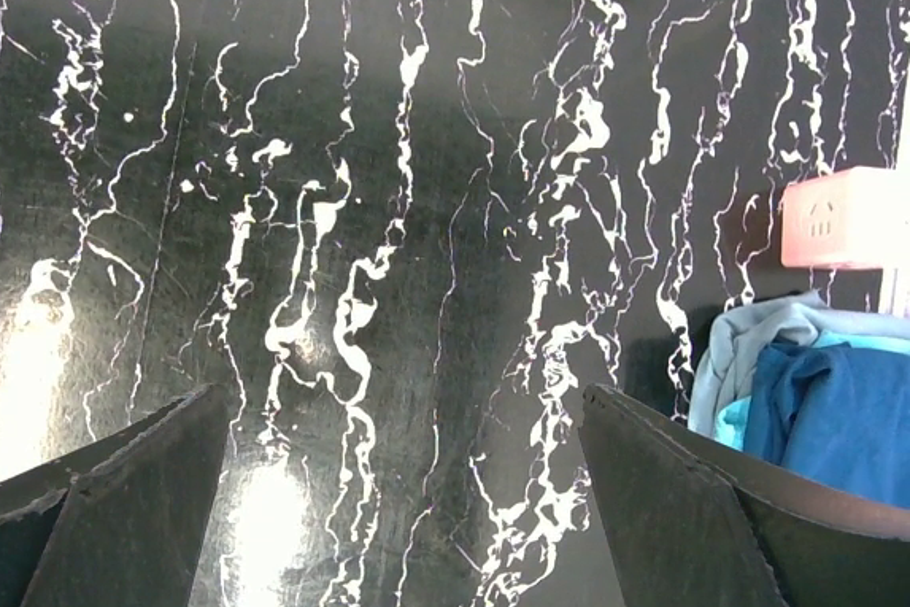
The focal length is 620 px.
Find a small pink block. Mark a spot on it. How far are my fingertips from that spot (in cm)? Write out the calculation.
Where the fingertips would meet: pixel (400, 401), depth ~ 14.9 cm
Small pink block: pixel (844, 218), depth ~ 39.5 cm
Forward = object depth - fingertip depth = 39.5 - 14.9 = 24.6 cm
Right of the fingertips ~ 28.2 cm
Down from the fingertips ~ -8.4 cm
Total distance = sqrt(forward**2 + right**2 + down**2) = sqrt(24.6**2 + 28.2**2 + (-8.4)**2) = 38.4 cm
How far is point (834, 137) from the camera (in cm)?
45.8
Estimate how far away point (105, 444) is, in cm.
10.5
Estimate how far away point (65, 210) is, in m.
0.339
